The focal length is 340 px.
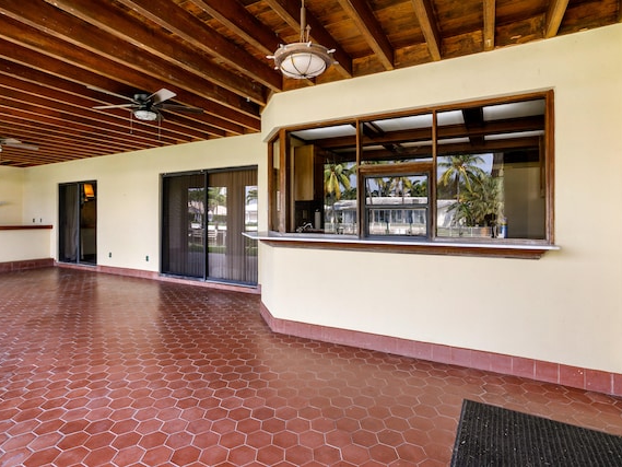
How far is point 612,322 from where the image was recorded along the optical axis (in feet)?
9.15

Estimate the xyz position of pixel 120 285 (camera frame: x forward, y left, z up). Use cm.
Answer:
(675, 379, -104)

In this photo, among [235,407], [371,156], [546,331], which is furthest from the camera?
[371,156]

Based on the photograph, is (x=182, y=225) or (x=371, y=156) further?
(x=182, y=225)

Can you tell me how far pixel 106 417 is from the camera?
232 cm

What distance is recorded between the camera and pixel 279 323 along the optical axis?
413cm

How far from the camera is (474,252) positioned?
3174mm

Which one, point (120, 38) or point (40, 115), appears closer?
point (120, 38)

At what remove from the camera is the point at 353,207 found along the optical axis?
13.8ft

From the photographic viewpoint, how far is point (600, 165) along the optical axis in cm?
280

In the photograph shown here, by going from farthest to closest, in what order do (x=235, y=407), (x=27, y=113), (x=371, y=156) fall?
(x=27, y=113)
(x=371, y=156)
(x=235, y=407)

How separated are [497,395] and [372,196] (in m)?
2.10

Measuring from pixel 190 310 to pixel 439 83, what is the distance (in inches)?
171

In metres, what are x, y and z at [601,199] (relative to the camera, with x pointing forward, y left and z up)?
(2.80, -2.32, 0.27)

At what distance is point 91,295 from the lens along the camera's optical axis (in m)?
5.91

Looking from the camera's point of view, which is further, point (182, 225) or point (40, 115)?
point (182, 225)

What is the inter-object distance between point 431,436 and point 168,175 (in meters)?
6.87

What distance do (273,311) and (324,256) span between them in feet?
3.26

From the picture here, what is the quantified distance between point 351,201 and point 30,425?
3514 millimetres

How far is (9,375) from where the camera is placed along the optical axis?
290cm

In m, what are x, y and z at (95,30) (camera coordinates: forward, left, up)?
(3.04, 1.93, 1.82)

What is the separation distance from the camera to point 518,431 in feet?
7.44

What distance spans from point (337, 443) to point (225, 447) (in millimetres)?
675
